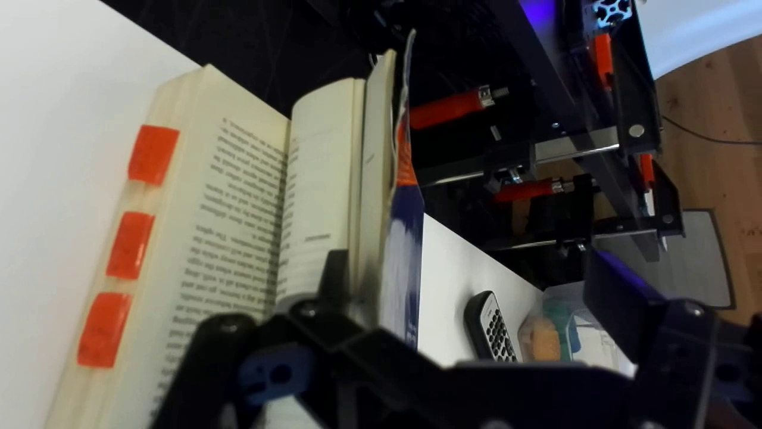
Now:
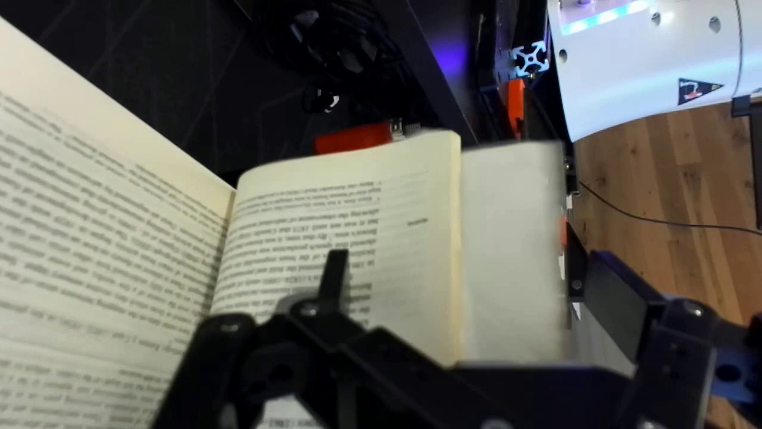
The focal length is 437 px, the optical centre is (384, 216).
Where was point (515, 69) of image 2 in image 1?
[597, 21]
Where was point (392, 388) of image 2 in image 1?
on the gripper
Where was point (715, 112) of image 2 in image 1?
out of view
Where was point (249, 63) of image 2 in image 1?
[301, 35]
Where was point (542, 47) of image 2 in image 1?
out of view
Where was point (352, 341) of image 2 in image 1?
on the gripper
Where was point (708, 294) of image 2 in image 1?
out of view
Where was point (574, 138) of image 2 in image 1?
[655, 76]
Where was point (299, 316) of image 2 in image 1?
on the gripper
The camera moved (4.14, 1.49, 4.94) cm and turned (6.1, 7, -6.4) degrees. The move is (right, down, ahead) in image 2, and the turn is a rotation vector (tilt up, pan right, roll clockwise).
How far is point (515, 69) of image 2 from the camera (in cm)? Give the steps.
Match in image 1: (597, 21)
Lens distortion: small
Without the rotation = (597, 21) rotated by (-6.1, -7, 6.4) degrees = (544, 102)
Shift in y = 102 − 69 = 33 px
Pixels from centre = 102 − 216 = -114 px
Depth = (focal length × move down − pixels from centre × move ahead) / shift = (437 × 1.49 − (-114) × 4.94) / 33 = (651.13 − (-563.16)) / 33 = 1214.29 / 33 = 36.8 cm
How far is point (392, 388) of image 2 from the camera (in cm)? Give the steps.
Match in image 1: it moves with the camera, so can't triangulate
Depth ≈ 8.1 cm
